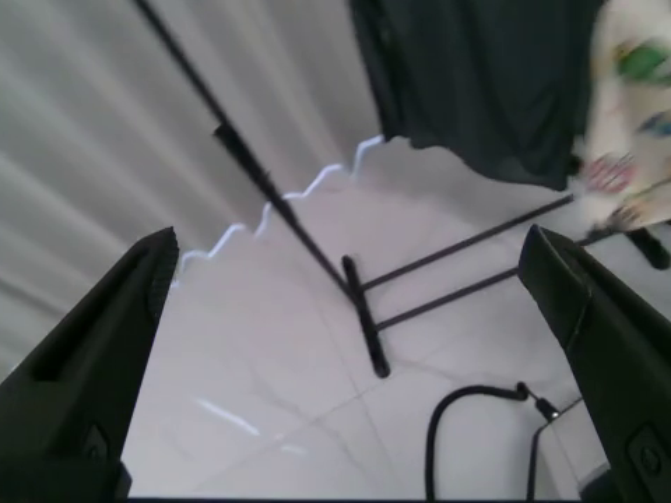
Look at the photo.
<question>What's the depth of the point at 526,84 in this frame (m)? Answer in JSON.</question>
<answer>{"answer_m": 0.73}</answer>
<question>What's the depth of the point at 502,320 in this frame (m)? Answer in JSON.</question>
<answer>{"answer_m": 1.16}</answer>
<question>What's the depth of the point at 76,225 in this frame (m)? Answer in JSON.</question>
<answer>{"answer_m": 1.37}</answer>
